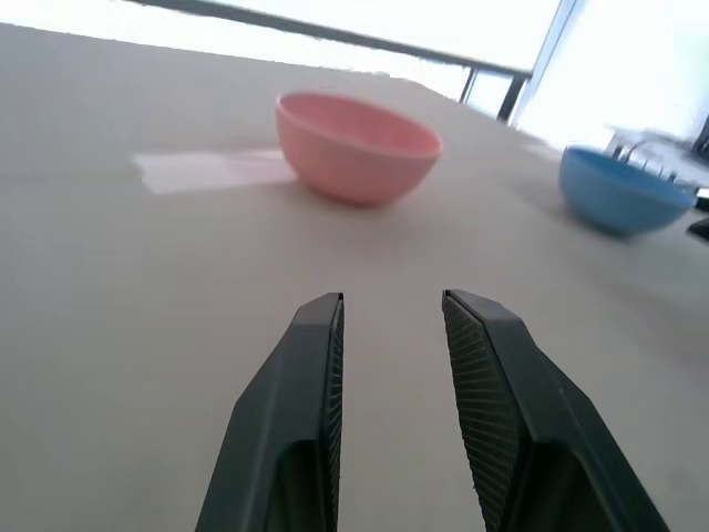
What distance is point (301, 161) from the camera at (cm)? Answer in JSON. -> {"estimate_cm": 34.8}
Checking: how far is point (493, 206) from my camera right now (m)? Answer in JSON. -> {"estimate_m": 0.466}
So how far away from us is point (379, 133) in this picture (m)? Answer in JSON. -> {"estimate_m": 0.439}
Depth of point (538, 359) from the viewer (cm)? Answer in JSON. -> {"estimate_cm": 6.9}
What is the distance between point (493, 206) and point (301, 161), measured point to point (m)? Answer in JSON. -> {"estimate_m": 0.224}
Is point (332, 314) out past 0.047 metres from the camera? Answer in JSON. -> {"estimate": true}
